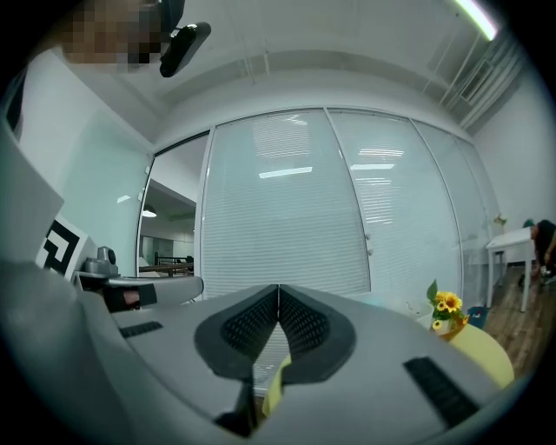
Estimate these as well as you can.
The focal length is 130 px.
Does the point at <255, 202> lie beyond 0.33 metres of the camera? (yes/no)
yes
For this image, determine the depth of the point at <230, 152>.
approximately 0.909 metres
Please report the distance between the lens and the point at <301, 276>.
approximately 0.694 metres
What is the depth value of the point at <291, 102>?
approximately 0.961 metres
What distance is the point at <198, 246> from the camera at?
approximately 0.746 metres
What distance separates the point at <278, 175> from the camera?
approximately 0.828 metres
